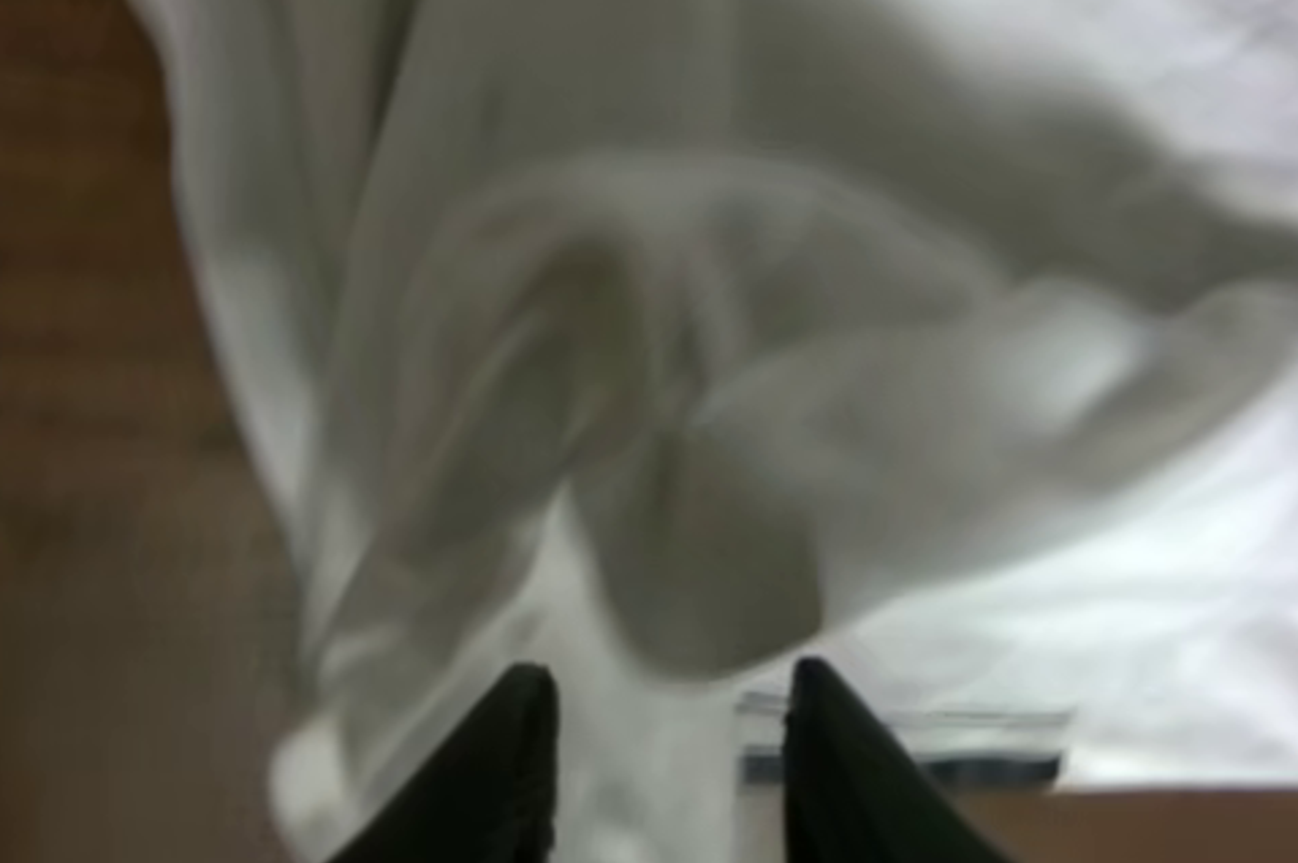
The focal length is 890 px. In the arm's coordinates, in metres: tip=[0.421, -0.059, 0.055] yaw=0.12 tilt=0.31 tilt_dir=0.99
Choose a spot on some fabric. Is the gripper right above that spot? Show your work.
Fabric: pixel (856, 272)
Going straight down, the gripper lands at: (572, 511)
Offset right in the picture ≈ 0.051 m
Offset up in the picture ≈ 0.040 m
Picture right, in the arm's axes = (cos(yaw), sin(yaw)) = (cos(0.12), sin(0.12)) = (0.993, 0.120)
Picture up, in the arm's axes = (-sin(yaw), cos(yaw)) = (-0.120, 0.993)
Move = offset right × picture right + offset up × picture up = 0.051 × (0.993, 0.120) + 0.040 × (-0.120, 0.993) = (0.046, 0.046) m
Goal = tip + move = (0.421, -0.059) + (0.046, 0.046) = (0.467, -0.013) m
Length of the move = √(0.046² + 0.046²) = 0.065 m
Lined up (within 0.02 m)? 0.065 ≥ 0.02, so no
